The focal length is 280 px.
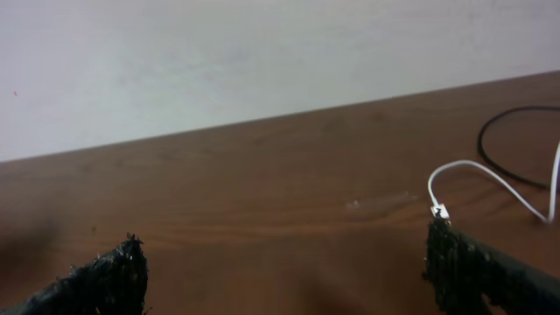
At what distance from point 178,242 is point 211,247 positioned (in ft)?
0.16

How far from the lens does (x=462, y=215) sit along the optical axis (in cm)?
29.8

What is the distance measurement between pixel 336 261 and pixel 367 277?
1.32 inches

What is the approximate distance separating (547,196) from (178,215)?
440 mm

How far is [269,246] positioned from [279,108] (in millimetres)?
361

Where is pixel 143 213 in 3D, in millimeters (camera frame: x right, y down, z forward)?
(-201, 86, 425)

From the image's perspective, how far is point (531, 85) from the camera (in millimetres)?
503

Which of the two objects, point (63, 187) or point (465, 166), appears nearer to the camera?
point (465, 166)

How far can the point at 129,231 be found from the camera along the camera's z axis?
396mm

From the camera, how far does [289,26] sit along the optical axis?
0.53 metres

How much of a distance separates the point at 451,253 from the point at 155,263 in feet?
1.10

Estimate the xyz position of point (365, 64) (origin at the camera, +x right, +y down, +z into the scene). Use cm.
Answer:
(17.3, -18.1, 55.8)

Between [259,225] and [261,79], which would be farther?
[261,79]

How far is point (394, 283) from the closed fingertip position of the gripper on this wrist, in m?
0.20

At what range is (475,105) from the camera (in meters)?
0.49

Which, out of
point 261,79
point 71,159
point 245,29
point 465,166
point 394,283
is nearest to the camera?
point 394,283

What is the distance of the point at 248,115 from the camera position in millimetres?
631

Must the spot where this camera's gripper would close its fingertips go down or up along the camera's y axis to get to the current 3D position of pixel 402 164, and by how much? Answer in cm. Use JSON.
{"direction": "up", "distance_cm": 2.4}

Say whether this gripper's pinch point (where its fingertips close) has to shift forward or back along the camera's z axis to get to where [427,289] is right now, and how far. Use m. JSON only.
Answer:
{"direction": "forward", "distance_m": 0.146}

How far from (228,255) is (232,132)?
0.33 meters

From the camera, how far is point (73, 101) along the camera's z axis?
0.65 m

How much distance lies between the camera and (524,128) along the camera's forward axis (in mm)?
401

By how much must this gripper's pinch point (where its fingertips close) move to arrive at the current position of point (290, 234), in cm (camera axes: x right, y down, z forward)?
(1.6, 5.6, 23.3)

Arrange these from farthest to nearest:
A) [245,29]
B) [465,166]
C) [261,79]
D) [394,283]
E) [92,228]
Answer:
[261,79] → [245,29] → [92,228] → [465,166] → [394,283]

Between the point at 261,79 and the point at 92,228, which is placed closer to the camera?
the point at 92,228

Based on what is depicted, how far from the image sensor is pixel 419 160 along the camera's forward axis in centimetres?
39.1

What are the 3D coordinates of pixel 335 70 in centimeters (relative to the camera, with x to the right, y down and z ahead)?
(11.6, -17.2, 56.8)
